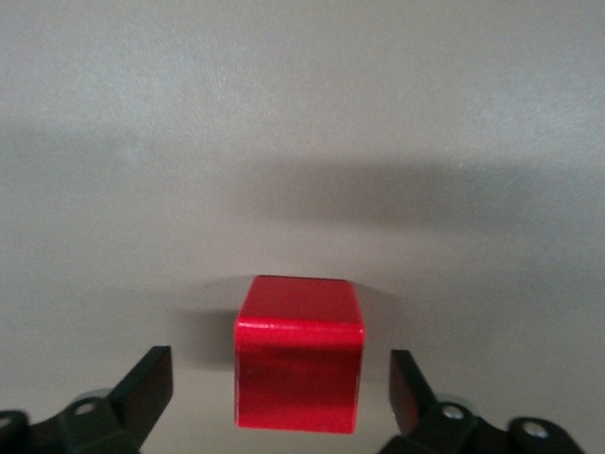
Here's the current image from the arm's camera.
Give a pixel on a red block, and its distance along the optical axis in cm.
(x=297, y=366), 14.4cm
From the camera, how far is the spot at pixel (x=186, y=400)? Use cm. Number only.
20.6
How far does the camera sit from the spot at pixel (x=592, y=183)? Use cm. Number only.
17.2
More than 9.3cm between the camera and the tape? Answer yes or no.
Tape not found.
